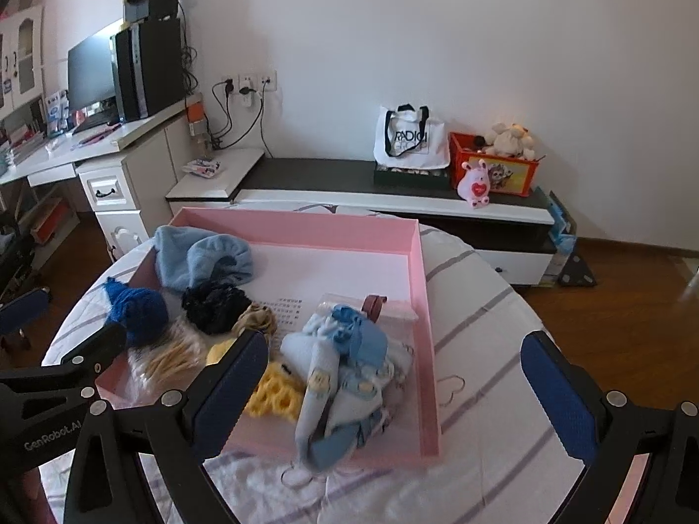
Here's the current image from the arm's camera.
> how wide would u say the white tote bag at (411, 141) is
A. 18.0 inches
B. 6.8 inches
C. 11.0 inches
C. 11.0 inches
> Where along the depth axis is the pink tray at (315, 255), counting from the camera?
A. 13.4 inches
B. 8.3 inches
A. 13.4 inches
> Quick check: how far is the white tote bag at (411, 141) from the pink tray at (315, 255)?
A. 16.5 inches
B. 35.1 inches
B. 35.1 inches
